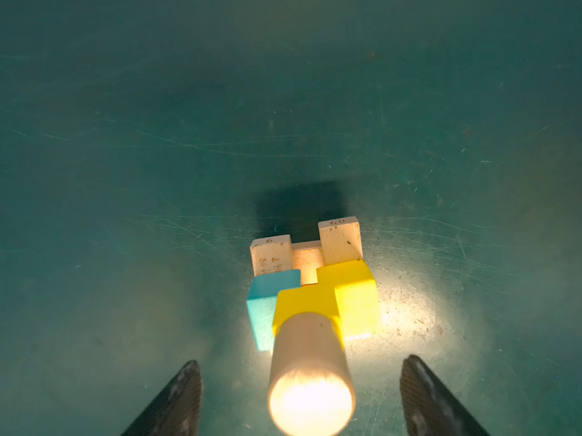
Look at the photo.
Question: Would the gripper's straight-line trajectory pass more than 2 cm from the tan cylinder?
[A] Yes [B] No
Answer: B

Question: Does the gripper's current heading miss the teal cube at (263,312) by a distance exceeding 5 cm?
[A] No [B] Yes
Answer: A

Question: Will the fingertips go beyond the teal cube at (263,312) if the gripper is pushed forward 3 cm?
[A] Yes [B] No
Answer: B

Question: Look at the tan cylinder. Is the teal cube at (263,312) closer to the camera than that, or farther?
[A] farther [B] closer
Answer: A

